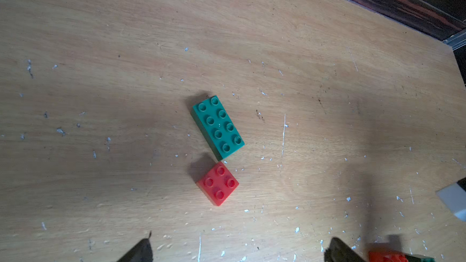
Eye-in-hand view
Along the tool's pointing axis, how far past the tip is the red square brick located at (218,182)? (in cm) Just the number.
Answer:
9.0
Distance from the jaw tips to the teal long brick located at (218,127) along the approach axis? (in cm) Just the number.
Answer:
12.8
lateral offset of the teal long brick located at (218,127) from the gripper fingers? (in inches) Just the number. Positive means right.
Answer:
-0.7
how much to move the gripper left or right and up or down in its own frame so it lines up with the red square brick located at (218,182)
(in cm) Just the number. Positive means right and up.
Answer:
(-1.7, -3.2)
